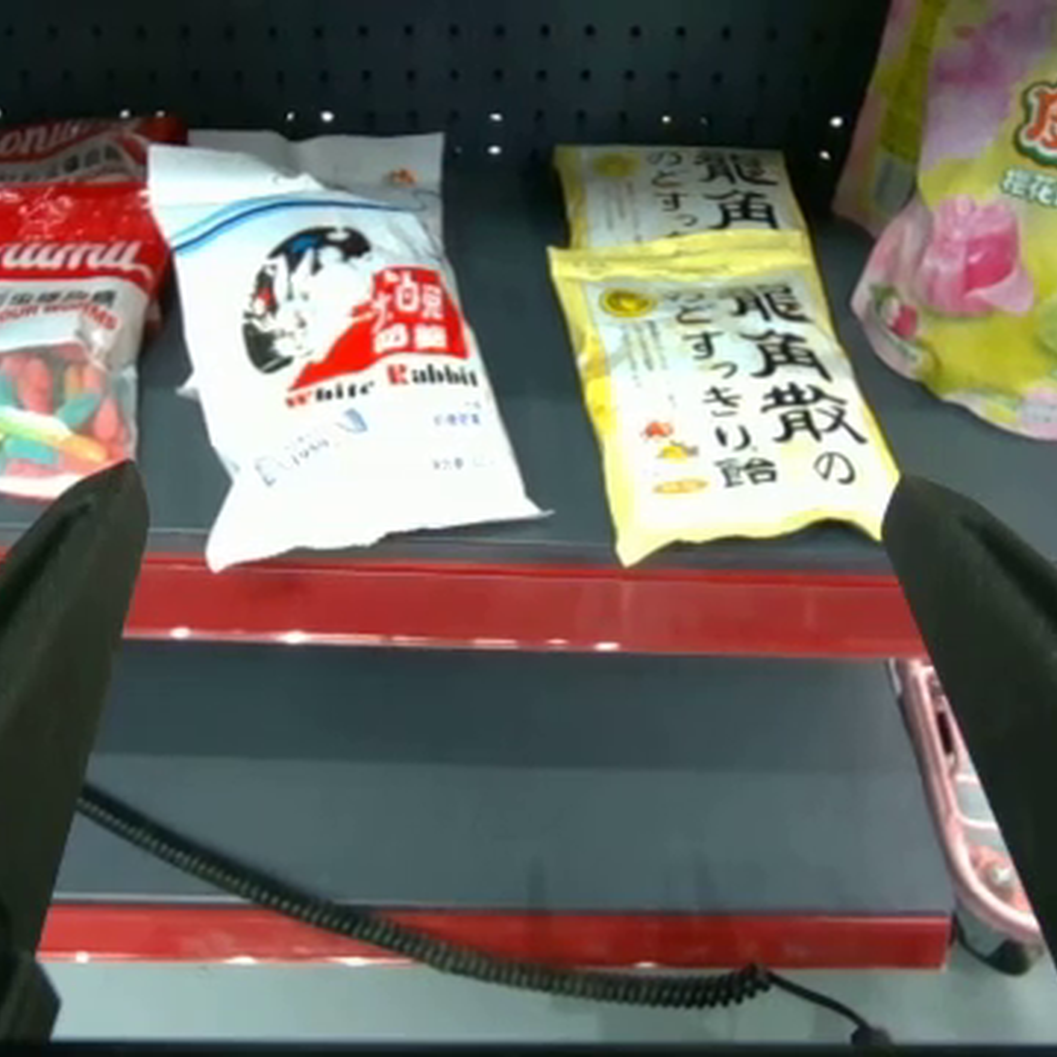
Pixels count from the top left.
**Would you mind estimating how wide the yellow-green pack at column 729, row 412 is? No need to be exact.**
0.10 m.

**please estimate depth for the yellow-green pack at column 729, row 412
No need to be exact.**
0.36 m.

